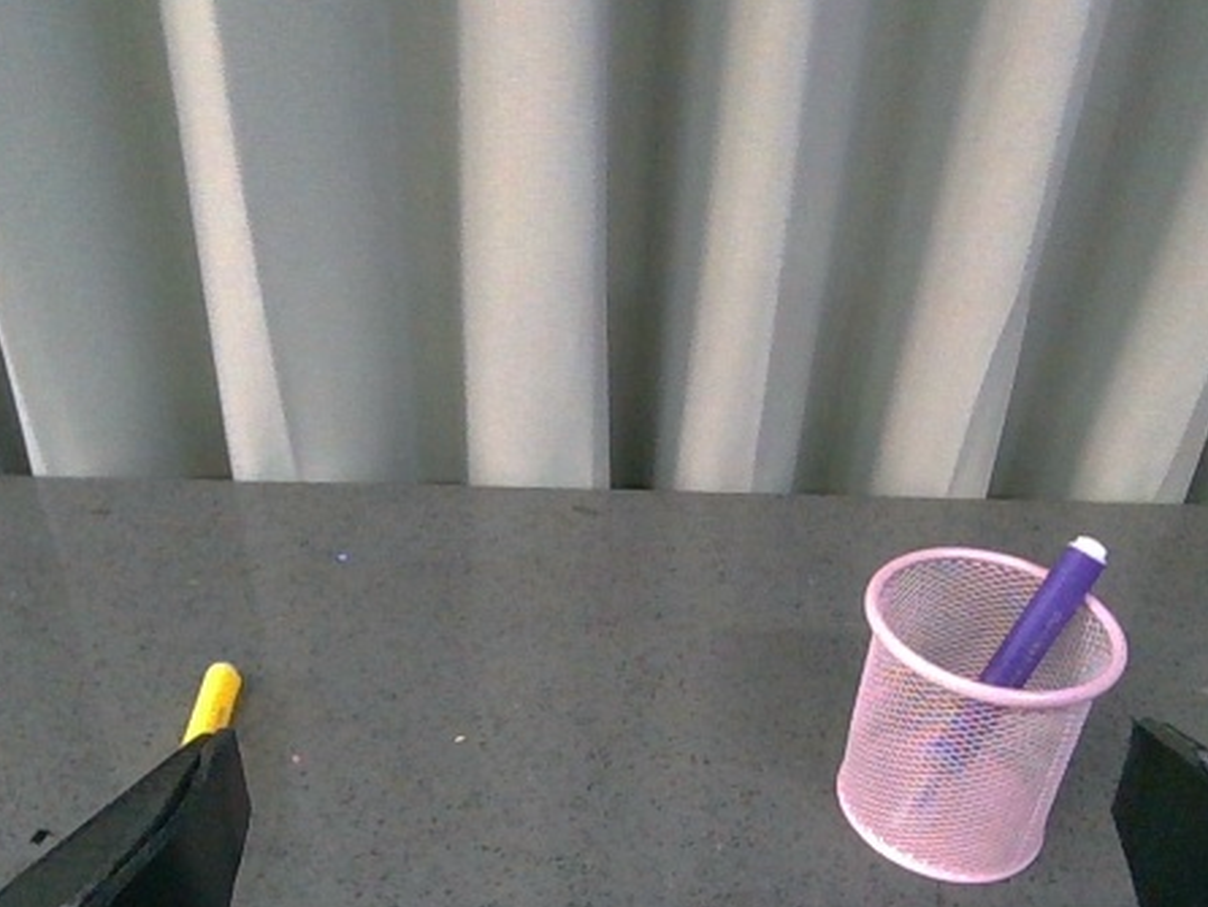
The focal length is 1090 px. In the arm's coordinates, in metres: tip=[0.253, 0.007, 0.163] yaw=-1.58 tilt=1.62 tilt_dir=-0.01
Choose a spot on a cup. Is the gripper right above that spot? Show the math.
Cup: pixel (976, 745)
Where the gripper would land: below the image
Offset right in the image: about 0.136 m
Offset up in the image: about 0.216 m
Image right, in the arm's axes = (cos(yaw), sin(yaw)) = (cos(-1.58), sin(-1.58)) = (-0.009, -1.000)
Image up, in the arm's axes = (-sin(yaw), cos(yaw)) = (1.000, -0.009)
Move = offset right * image right + offset up * image up = 0.136 * (-0.009, -1.000) + 0.216 * (1.000, -0.009) = (0.215, -0.138) m
Target = tip + move = (0.253, 0.007) + (0.215, -0.138) = (0.468, -0.131) m
Length of the move = sqrt(0.215^2 + (-0.138)^2) = 0.255 m
Lined up (within 0.02 m)? 0.255 >= 0.02, so no
